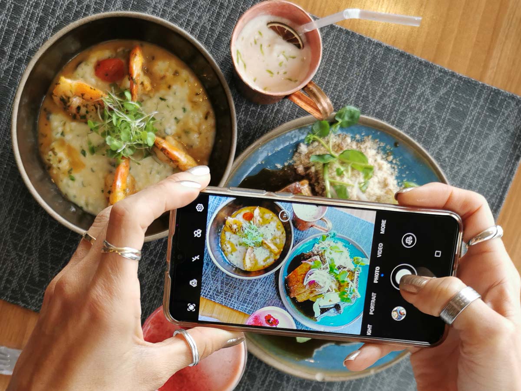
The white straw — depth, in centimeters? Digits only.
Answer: 46.6
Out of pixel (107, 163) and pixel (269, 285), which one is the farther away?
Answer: pixel (107, 163)
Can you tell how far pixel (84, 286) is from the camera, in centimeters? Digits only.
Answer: 37.9
